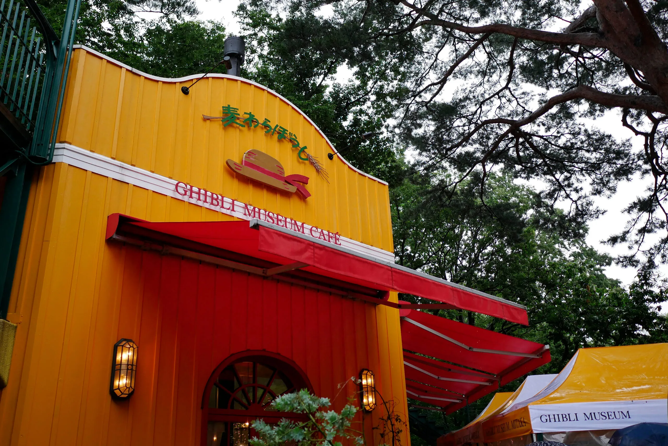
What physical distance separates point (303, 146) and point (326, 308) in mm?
2313

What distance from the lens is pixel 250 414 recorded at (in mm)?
5164

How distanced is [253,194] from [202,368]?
7.10 ft

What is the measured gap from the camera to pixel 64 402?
378 cm

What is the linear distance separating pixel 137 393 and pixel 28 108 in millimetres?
3212

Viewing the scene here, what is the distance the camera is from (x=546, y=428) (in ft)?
15.2

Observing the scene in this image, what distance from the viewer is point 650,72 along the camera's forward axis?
561 cm

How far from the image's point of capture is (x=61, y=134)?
449 cm

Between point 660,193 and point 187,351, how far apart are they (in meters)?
8.35

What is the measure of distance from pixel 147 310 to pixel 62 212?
3.69 feet

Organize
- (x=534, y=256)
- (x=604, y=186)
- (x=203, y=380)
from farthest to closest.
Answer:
(x=534, y=256)
(x=604, y=186)
(x=203, y=380)

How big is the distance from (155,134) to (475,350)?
16.8 feet

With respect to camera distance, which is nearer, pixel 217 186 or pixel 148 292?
pixel 148 292

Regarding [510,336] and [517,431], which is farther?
[510,336]

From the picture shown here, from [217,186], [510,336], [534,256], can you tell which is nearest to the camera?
[217,186]

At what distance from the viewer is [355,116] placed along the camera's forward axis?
16.3 m

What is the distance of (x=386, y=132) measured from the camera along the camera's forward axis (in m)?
15.9

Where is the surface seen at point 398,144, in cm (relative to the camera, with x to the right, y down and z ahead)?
(135, -165, 1048)

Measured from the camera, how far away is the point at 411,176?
1100 cm

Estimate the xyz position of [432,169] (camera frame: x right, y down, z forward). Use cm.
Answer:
(202, -110, 1023)

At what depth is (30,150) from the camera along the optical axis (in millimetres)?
4340

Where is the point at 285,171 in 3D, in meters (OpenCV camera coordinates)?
(-0.64, -0.68, 6.58)

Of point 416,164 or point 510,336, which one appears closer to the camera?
point 510,336
